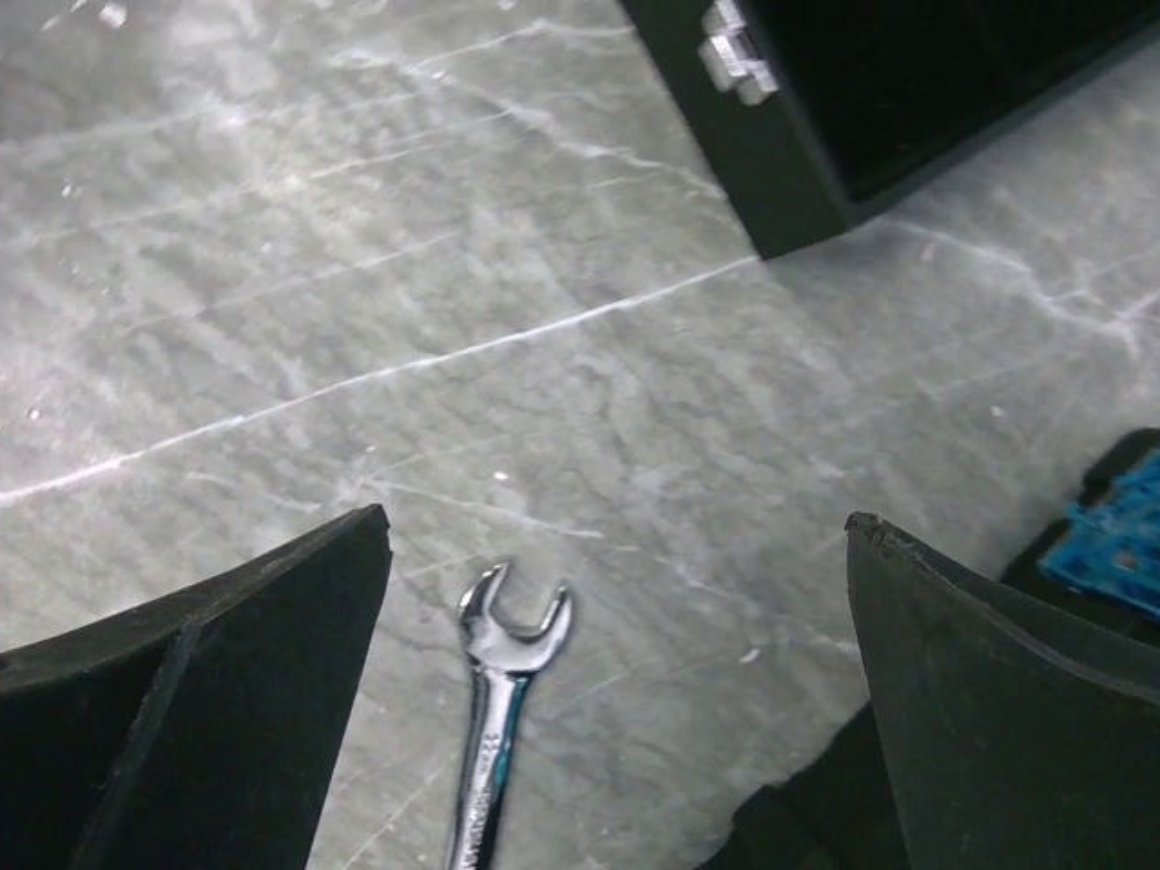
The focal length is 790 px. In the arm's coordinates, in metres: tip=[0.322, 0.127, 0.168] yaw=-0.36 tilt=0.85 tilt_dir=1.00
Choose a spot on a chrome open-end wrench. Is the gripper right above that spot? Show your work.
Chrome open-end wrench: pixel (497, 716)
Going straight down, the gripper lands at: (537, 461)
Gap right in the picture ≈ -0.016 m
Gap up in the picture ≈ -0.099 m
Picture right, in the arm's axes = (cos(yaw), sin(yaw)) = (cos(-0.36), sin(-0.36)) = (0.936, -0.352)
Picture up, in the arm's axes = (-sin(yaw), cos(yaw)) = (0.352, 0.936)
Move = gap right × picture right + gap up × picture up = -0.016 × (0.936, -0.352) + (-0.099) × (0.352, 0.936) = (-0.050, -0.087) m
Goal = tip + move = (0.322, 0.127) + (-0.050, -0.087) = (0.272, 0.040) m
Distance to move = √((-0.050)² + (-0.087)²) = 0.100 m
Lined up (within 0.02 m)? 0.100 ≥ 0.02, so no
